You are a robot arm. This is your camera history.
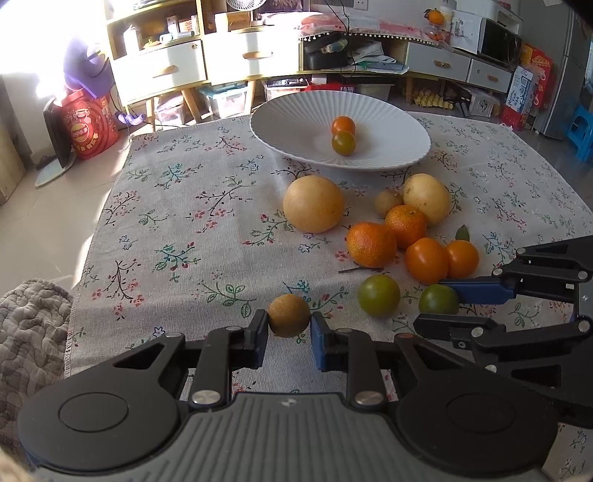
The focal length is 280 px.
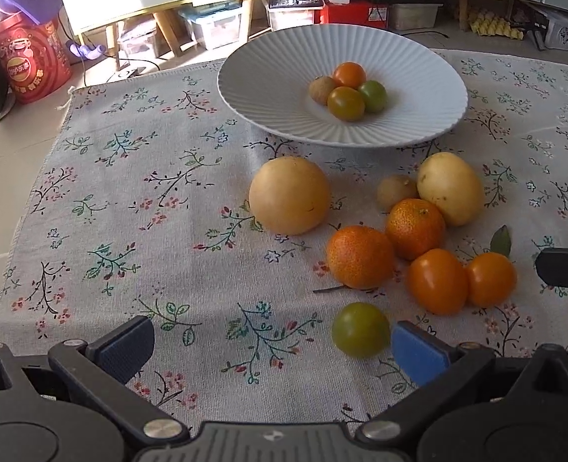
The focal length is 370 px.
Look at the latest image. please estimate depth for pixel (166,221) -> The camera is 23.8cm from pixel (166,221).
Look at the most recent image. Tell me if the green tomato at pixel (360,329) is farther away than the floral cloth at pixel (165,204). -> No.
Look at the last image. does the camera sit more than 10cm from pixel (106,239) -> Yes.
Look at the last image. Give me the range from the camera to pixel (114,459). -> Depth: 4.7cm.
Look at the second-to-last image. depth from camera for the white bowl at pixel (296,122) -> 32.4cm from the camera.
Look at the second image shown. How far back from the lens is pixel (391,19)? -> Close to 112.9cm.
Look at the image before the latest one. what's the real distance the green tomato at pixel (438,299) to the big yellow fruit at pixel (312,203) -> I get 11.6cm.
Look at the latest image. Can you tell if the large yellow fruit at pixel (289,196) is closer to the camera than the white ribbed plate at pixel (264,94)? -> Yes.
